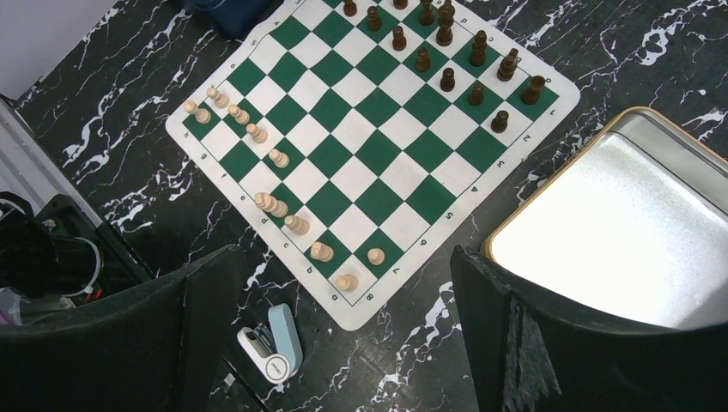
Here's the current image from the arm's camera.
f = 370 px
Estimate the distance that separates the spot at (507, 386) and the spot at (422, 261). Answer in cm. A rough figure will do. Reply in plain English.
They're about 27cm apart.
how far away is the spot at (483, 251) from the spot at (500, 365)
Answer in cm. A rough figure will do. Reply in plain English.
It's about 26cm.
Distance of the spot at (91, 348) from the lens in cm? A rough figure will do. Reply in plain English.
Maybe 7cm.
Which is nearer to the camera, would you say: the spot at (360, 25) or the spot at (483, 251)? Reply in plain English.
Closer: the spot at (483, 251)
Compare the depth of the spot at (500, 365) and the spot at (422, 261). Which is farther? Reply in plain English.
The spot at (422, 261) is farther.
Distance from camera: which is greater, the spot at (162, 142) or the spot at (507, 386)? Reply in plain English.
I'd go with the spot at (162, 142).
